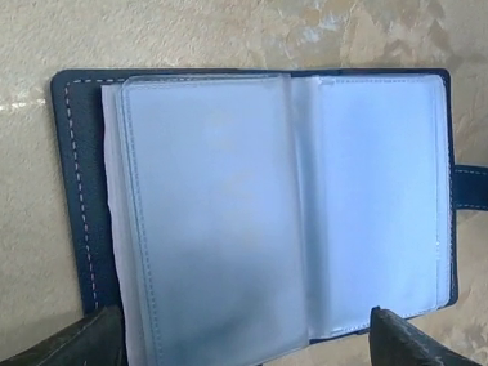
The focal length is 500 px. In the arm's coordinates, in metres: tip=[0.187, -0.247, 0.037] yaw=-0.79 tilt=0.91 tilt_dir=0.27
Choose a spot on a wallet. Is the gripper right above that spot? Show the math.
Wallet: at (253, 206)
Going straight down, the gripper lands at: (214, 306)
Error right in the image ≈ 0.014 m
Error up in the image ≈ 0.033 m
Image right, in the arm's axes = (cos(yaw), sin(yaw)) = (cos(-0.79), sin(-0.79)) = (0.704, -0.710)
Image up, in the arm's axes = (-sin(yaw), cos(yaw)) = (0.710, 0.704)
Move = error right × image right + error up × image up = 0.014 × (0.704, -0.710) + 0.033 × (0.710, 0.704) = (0.033, 0.013) m
Target = tip + move = (0.187, -0.247) + (0.033, 0.013) = (0.220, -0.234) m
Distance to move = √(0.033² + 0.013²) = 0.035 m
Lined up (within 0.02 m)? 0.035 ≥ 0.02, so no
